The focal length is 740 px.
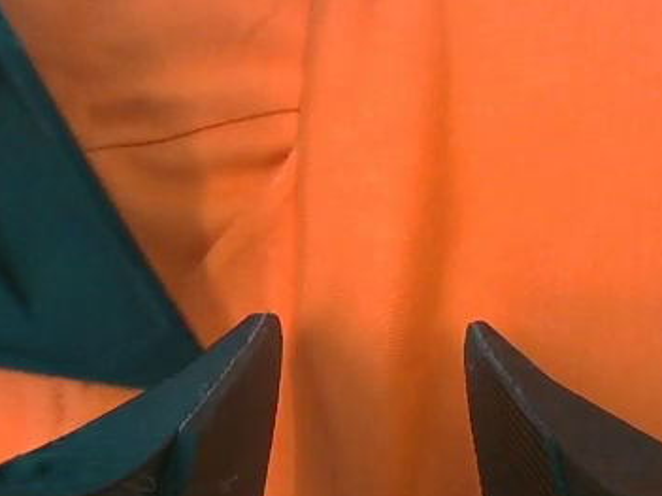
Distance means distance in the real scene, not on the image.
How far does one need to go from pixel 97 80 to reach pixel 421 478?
12.0cm

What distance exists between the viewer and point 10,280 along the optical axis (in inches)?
5.21

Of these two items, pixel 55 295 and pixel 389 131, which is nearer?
pixel 55 295

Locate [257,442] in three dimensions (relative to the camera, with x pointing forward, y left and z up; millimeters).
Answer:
(123, 12, -32)

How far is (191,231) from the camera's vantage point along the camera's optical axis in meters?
0.18

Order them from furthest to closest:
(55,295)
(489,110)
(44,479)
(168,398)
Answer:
(489,110) → (55,295) → (168,398) → (44,479)

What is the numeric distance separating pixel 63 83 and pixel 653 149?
136mm

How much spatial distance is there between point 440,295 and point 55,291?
76mm

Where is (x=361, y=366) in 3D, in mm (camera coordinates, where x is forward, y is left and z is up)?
(155, -6, -25)

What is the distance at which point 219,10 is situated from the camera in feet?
0.59

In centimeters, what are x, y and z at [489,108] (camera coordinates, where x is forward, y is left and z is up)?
(15.7, -3.4, 3.0)

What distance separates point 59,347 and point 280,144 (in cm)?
6.7

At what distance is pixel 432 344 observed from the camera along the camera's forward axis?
15.8cm

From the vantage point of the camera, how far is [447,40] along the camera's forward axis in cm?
16.0

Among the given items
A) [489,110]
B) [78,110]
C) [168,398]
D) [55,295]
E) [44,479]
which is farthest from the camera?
[78,110]

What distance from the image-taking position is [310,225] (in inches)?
6.35

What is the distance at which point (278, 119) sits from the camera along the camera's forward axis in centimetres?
17.4

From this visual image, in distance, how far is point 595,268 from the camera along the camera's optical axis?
14.9 cm

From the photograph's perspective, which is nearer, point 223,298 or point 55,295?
point 55,295

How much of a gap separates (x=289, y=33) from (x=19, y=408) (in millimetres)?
112

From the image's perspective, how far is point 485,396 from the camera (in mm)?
113

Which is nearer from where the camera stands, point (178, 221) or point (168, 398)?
point (168, 398)

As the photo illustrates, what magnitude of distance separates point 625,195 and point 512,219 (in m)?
0.02
